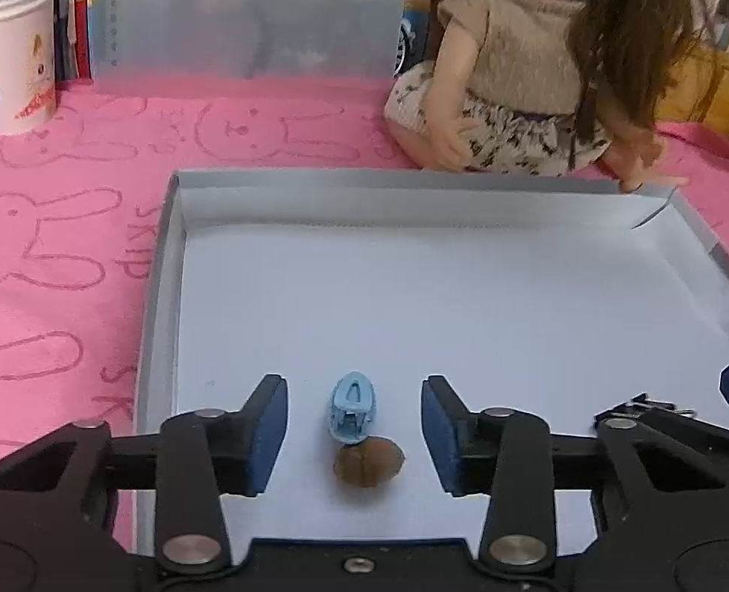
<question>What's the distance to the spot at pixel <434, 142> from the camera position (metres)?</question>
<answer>0.312</answer>
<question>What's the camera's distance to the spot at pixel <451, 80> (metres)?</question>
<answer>0.314</answer>
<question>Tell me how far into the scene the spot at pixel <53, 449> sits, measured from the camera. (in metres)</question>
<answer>0.083</answer>
